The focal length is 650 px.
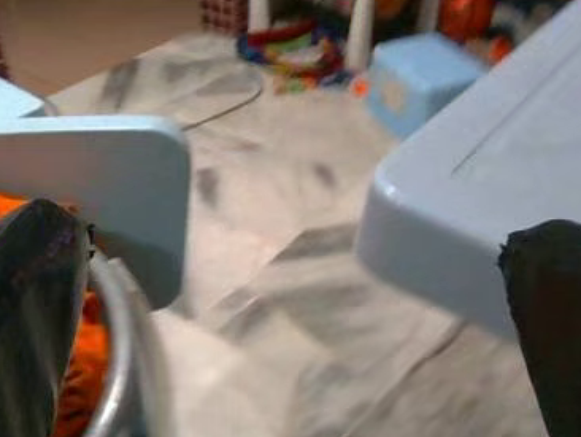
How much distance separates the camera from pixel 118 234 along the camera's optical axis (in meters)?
0.55

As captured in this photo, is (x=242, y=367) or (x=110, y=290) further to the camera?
(x=242, y=367)

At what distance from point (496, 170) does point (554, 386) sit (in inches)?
7.79

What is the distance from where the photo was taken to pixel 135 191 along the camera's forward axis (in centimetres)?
53.4

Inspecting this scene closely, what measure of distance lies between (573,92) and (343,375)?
0.84 m

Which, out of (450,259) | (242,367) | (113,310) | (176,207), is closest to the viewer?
(450,259)

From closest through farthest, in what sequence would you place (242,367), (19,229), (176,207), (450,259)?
(19,229) < (450,259) < (176,207) < (242,367)

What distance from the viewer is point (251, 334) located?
1174 mm

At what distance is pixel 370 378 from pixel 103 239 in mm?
683

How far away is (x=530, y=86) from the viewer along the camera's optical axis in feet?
1.10

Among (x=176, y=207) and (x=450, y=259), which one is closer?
(x=450, y=259)

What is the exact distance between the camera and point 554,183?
0.27m

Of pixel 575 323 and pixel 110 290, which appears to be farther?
pixel 110 290

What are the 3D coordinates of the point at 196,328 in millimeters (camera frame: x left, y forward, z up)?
(176, 1183, -204)

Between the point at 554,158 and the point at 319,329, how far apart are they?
93.2cm

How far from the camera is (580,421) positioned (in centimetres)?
8.3

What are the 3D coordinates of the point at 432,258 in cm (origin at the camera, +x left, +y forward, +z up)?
(-5.7, 26.2, -1.6)

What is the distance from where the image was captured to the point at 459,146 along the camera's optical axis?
11.26 inches

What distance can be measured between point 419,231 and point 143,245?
0.35 meters

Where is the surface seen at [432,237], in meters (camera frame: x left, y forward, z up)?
(-0.056, 0.258, -0.008)

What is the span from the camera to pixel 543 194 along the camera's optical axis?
0.27 metres

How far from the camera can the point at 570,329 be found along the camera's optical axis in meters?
0.09

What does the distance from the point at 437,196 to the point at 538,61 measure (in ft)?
0.49
